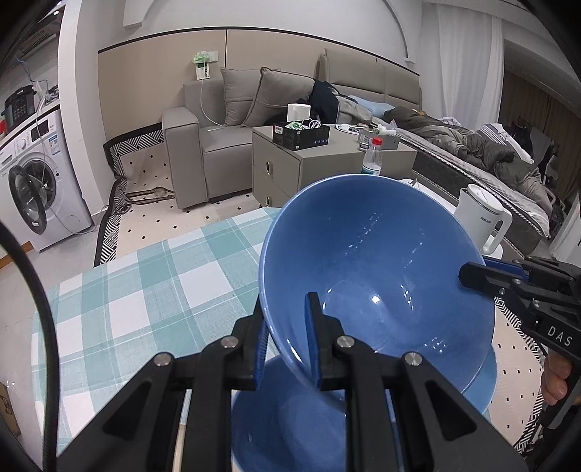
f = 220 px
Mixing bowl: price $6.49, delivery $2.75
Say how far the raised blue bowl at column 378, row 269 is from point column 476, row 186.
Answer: 59.9 centimeters
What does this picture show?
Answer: A robot gripper holds a blue bowl above a table with a checked cloth, in a home with a grey sofa and a bed in the background.
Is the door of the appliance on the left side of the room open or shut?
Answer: The door is open.
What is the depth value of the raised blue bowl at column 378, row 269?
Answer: 18.4 centimeters
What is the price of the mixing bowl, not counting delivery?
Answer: It is $6.49.
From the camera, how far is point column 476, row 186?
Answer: 47.6 centimeters
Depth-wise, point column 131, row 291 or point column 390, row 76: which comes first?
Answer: Point column 131, row 291
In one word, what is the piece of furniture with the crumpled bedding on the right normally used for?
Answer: Sleeping
